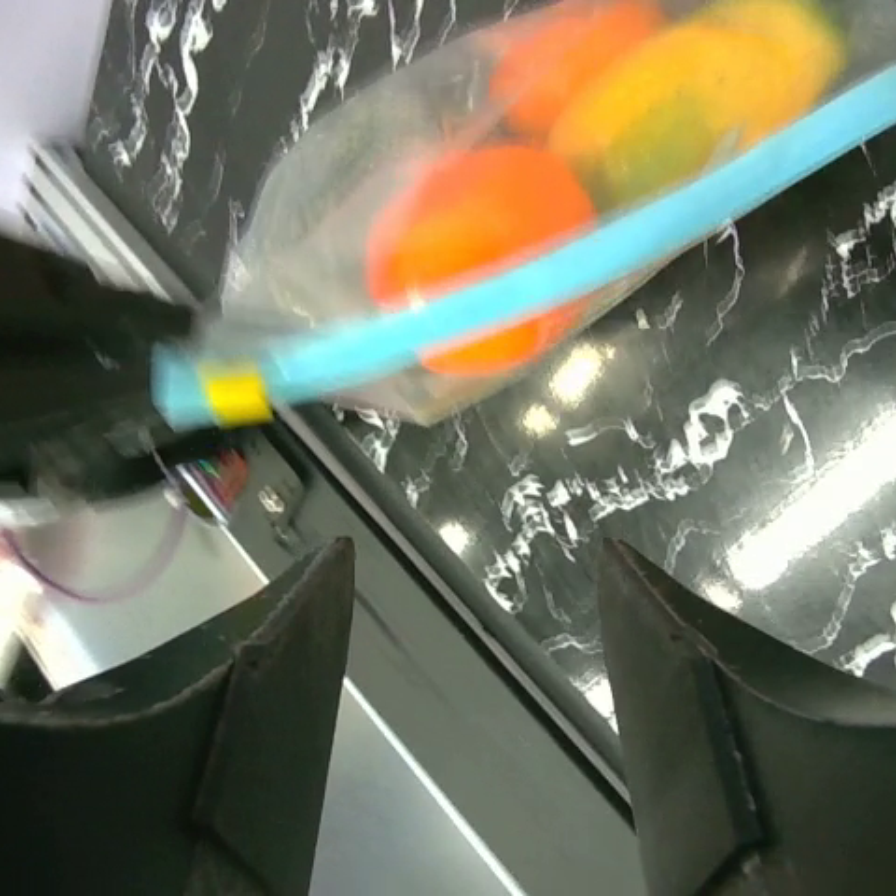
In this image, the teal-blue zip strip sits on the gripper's left.
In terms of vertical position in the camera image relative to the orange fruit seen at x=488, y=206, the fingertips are further down.
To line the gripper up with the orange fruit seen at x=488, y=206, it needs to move 0.004 meters to the right.
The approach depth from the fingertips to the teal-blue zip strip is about 0.058 meters.
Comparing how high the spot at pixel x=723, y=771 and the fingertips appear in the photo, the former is lower.
